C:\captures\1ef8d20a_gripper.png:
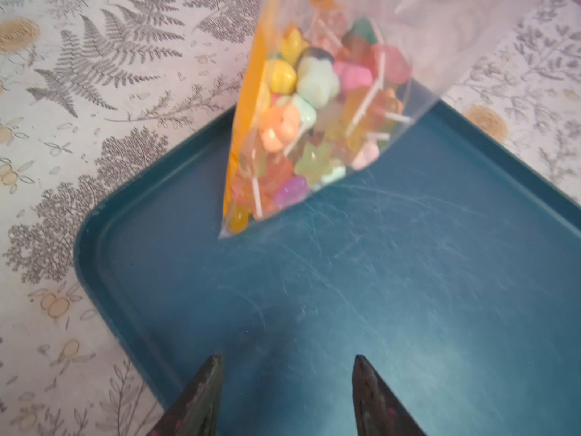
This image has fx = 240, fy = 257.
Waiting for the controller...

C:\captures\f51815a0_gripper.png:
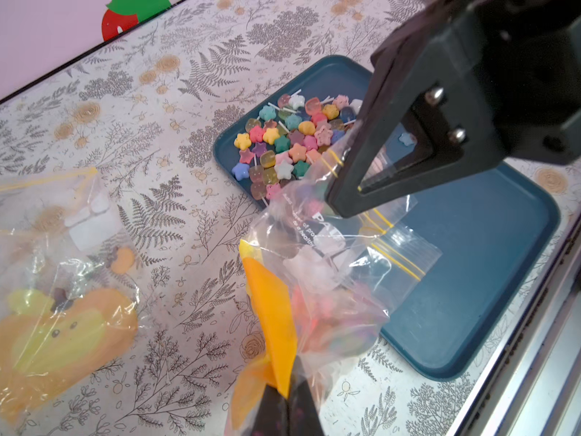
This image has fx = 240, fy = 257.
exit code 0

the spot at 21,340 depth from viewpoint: 9.9 inches
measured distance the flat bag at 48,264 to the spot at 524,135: 16.9 inches
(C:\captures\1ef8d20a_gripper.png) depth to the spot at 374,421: 2.7 inches
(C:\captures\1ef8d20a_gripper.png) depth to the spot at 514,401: 5.3 inches
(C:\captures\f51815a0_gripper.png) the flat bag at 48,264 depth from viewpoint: 11.2 inches
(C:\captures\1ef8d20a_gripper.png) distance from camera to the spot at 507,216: 6.8 inches
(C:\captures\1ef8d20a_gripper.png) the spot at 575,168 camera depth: 7.7 inches
